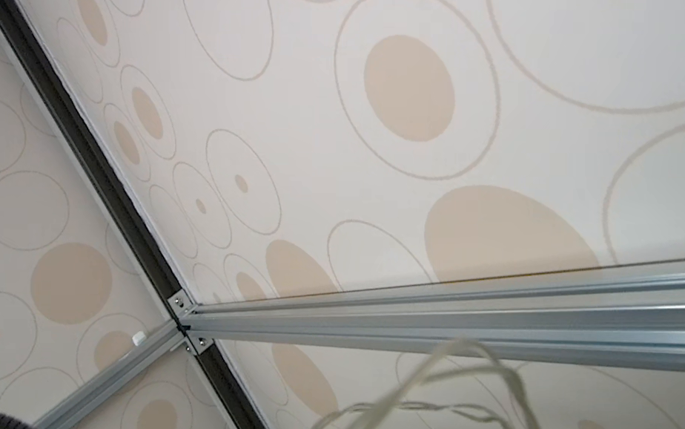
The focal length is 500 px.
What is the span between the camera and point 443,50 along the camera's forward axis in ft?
0.826

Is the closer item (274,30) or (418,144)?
(418,144)

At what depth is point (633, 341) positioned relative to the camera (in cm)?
22.9

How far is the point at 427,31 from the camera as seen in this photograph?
252mm

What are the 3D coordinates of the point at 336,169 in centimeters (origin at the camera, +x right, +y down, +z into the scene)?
(-0.6, -3.1, 35.6)

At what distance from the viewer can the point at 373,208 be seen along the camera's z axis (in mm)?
350

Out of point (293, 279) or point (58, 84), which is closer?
point (293, 279)

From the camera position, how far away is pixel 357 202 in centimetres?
35.8

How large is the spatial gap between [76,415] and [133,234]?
0.232m

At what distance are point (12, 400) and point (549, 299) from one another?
25.63 inches

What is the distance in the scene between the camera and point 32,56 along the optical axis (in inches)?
25.35

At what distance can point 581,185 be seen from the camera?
24.4cm

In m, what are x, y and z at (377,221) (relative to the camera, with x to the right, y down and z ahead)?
(0.023, 0.004, 0.354)

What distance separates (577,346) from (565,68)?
4.68 inches

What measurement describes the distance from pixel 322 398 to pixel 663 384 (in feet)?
1.229

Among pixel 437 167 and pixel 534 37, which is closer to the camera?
pixel 534 37

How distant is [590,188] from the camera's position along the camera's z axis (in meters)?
0.242

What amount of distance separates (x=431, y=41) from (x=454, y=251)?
4.90 inches

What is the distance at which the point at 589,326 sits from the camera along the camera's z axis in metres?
0.242

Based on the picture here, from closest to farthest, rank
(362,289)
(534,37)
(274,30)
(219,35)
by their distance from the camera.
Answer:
(534,37)
(274,30)
(219,35)
(362,289)

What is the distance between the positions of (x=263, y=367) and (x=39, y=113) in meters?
0.461

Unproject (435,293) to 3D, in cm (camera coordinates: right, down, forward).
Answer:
(5.6, 4.5, 32.4)

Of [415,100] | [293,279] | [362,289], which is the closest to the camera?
[415,100]
